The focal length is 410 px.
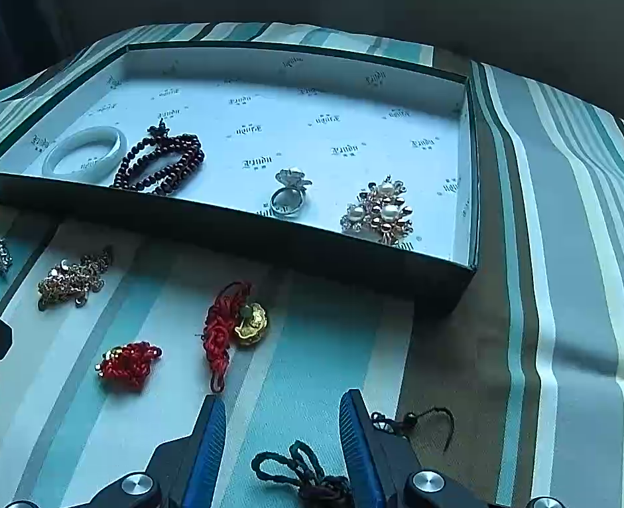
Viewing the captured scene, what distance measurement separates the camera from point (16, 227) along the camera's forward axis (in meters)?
0.23

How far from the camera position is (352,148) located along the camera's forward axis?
0.28 m

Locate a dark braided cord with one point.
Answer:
(323, 495)

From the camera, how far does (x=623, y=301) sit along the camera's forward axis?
0.20m

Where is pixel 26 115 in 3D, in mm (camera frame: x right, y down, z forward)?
(-297, -160, 336)

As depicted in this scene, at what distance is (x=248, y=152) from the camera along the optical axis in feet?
0.89

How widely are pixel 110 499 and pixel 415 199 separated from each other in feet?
0.74

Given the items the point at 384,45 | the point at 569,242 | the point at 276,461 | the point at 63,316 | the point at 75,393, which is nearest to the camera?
the point at 276,461

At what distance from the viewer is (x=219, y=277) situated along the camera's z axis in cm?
20.2

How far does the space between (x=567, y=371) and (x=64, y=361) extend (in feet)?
0.83

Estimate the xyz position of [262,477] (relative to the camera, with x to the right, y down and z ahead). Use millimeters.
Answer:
(-18, 84, 135)

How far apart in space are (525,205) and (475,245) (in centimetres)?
10.8

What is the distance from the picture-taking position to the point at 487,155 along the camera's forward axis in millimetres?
286

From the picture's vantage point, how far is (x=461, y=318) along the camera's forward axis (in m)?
0.19

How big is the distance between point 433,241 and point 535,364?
88 mm

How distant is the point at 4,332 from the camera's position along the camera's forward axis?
0.420ft

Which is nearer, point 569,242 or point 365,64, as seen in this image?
point 569,242

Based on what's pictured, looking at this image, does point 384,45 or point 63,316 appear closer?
point 63,316
